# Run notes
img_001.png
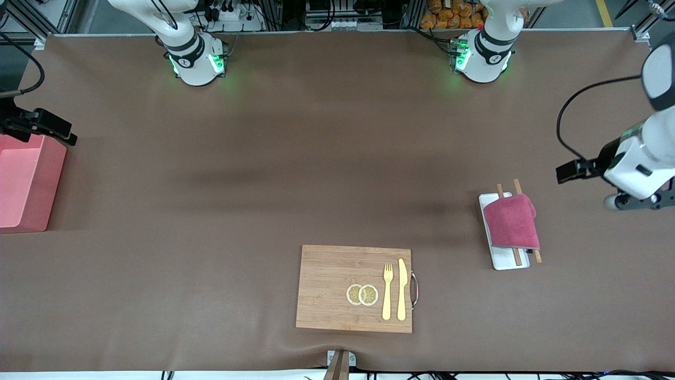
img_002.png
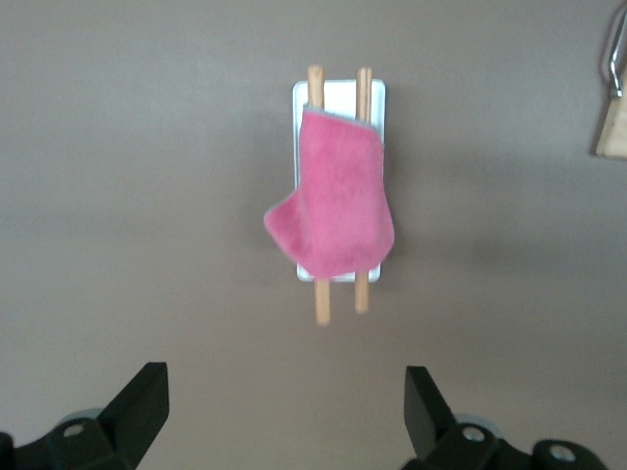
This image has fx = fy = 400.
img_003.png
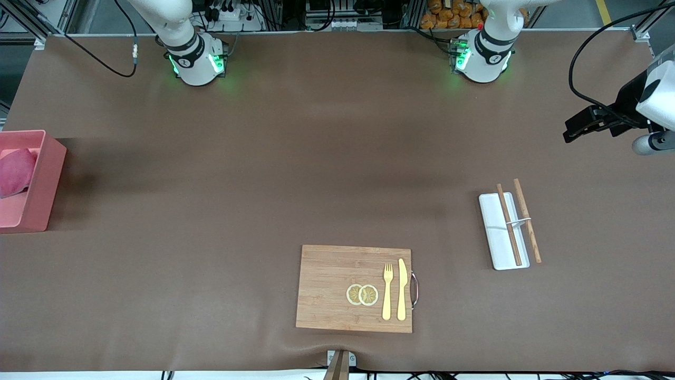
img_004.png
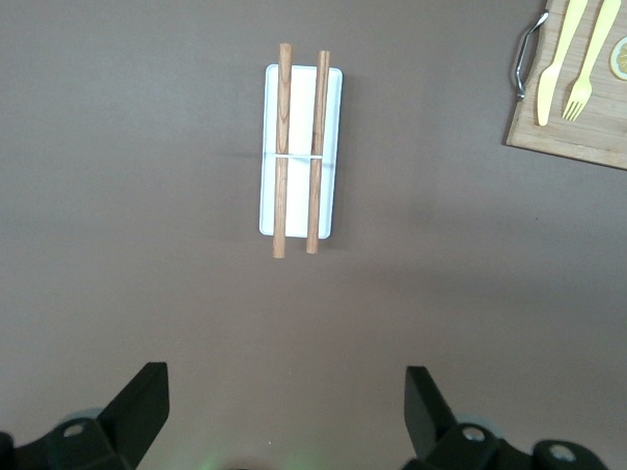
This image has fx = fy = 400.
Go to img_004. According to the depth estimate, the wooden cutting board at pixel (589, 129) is 56 centimeters from the camera.
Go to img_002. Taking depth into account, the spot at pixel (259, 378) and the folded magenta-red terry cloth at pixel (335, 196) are 33 centimeters apart.
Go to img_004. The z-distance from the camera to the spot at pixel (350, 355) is 65 centimeters.
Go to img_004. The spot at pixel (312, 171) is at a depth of 49 centimeters.
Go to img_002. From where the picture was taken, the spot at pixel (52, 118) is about 51 centimeters away.
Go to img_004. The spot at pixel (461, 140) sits 58 centimeters from the camera.
